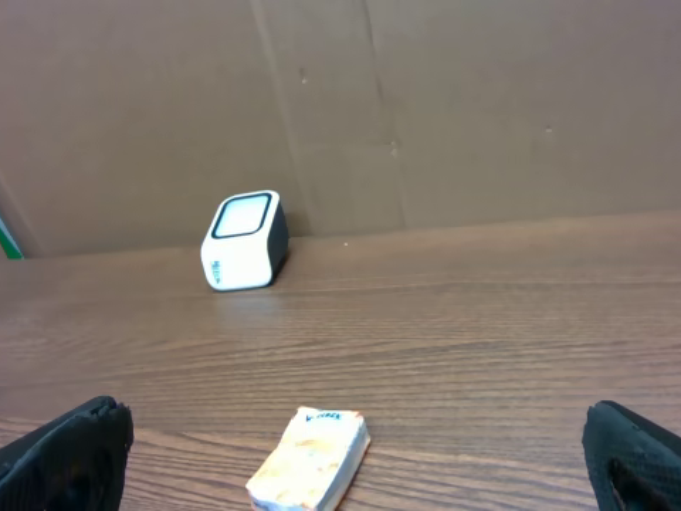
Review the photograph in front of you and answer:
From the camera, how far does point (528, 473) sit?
0.273 meters

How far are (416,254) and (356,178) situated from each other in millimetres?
148

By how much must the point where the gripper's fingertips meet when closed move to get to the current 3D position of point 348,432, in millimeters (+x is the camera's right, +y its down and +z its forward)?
(0, 82, 209)

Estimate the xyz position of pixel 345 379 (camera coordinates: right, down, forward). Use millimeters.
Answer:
(5, 105, 390)

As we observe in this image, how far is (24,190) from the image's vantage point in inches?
35.72

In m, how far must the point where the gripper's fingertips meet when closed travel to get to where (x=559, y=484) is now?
0.230

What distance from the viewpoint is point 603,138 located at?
513 millimetres

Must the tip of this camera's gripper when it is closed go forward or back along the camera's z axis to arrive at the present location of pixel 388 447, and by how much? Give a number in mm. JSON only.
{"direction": "forward", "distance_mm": 221}

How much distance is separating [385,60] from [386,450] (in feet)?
1.457

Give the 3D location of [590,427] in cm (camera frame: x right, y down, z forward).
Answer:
(5.1, 3.5, 9.0)

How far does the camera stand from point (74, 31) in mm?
690

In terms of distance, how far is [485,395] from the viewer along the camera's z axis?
33.7cm

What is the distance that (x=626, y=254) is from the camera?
462 millimetres

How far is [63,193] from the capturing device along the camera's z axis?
871mm

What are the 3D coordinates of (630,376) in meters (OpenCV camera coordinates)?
(0.209, 0.088, 0.319)

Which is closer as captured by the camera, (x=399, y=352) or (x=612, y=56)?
(x=399, y=352)

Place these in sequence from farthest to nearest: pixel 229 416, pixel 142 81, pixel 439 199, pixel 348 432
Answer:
pixel 142 81
pixel 439 199
pixel 229 416
pixel 348 432

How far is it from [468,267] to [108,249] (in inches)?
27.56

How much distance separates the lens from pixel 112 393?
0.451 metres

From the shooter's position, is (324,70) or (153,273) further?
(153,273)

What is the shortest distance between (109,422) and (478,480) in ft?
0.823

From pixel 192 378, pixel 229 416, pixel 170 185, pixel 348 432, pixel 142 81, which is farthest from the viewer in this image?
pixel 170 185

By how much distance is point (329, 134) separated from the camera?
24.66 inches

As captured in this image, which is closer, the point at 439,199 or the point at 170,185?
the point at 439,199

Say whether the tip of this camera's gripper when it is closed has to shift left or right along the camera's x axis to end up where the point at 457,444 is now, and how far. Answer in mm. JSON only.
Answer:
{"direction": "right", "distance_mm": 74}

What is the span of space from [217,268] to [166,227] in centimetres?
28.5

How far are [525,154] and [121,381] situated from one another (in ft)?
1.694
